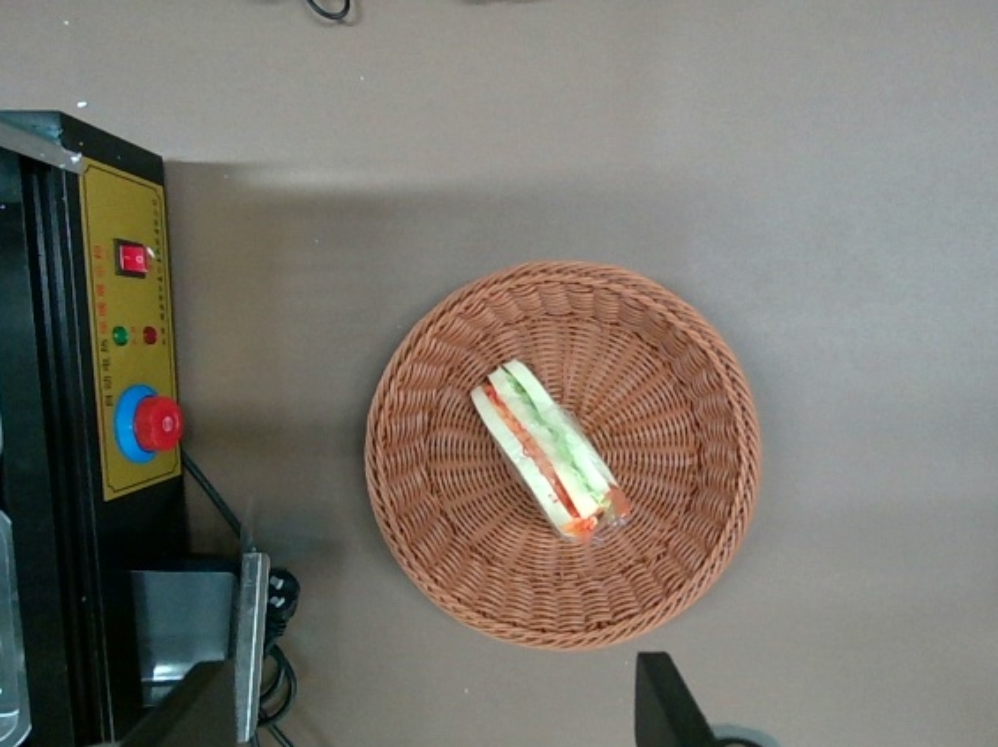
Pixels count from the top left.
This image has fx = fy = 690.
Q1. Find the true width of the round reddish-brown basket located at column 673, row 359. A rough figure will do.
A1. 12 inches

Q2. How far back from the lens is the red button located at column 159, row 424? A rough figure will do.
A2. 20 inches

